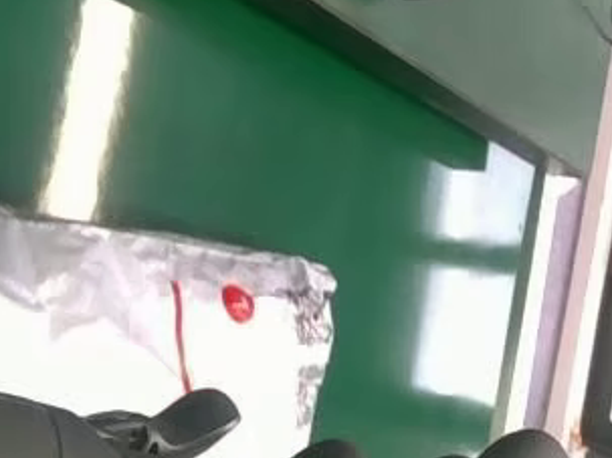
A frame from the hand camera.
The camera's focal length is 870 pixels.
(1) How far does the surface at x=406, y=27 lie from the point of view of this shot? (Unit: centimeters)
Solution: 50.3 centimeters
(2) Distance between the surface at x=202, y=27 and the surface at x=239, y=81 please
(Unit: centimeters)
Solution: 3.8 centimeters
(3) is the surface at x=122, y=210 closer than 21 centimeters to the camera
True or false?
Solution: false
